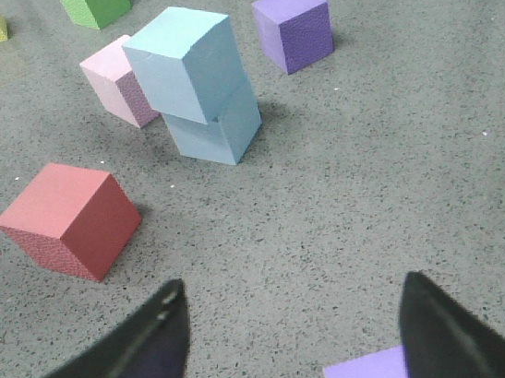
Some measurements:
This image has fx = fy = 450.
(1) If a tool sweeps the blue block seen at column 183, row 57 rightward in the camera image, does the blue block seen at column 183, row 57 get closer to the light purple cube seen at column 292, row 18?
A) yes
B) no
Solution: A) yes
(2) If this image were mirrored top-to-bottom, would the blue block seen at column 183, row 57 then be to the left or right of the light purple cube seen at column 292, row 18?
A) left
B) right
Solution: A) left
